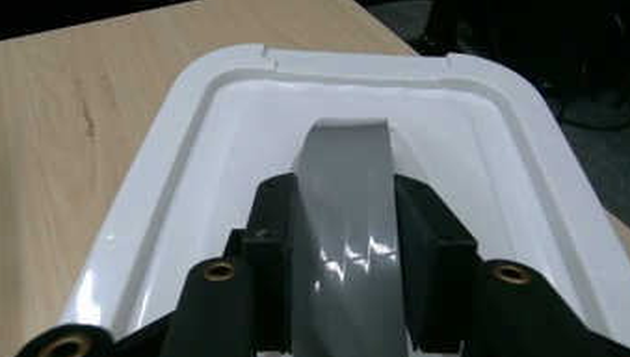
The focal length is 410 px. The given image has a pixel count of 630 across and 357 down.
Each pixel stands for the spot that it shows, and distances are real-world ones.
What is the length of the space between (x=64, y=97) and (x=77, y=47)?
8.7 cm

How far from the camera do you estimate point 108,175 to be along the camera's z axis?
31.5 centimetres

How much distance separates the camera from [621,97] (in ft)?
4.78

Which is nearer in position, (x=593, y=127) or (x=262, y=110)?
(x=262, y=110)

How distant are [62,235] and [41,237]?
0.01 metres

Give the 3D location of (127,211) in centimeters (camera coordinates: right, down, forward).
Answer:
(-5.6, 1.0, 11.7)

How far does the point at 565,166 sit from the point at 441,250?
0.12 meters

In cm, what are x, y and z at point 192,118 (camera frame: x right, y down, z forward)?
(-5.1, -2.5, 16.5)

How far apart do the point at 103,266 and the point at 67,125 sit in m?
0.31

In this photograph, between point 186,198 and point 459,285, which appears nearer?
point 459,285

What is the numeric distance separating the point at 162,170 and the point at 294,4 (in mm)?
431

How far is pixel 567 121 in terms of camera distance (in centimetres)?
141.9

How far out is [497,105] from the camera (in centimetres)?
19.3

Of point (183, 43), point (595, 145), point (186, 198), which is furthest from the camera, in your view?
point (595, 145)

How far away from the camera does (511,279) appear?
0.223 ft

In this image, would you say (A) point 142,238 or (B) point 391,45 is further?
(B) point 391,45

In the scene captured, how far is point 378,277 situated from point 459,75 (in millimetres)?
146

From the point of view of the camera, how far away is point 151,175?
0.13 meters

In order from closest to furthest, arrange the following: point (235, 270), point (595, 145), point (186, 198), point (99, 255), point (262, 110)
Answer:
point (235, 270) → point (99, 255) → point (186, 198) → point (262, 110) → point (595, 145)

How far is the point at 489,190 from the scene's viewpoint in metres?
0.16

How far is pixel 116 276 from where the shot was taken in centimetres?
9.6

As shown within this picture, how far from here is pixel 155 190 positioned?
12.7 centimetres

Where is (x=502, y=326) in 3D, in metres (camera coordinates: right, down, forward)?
(0.027, 0.021, 0.059)
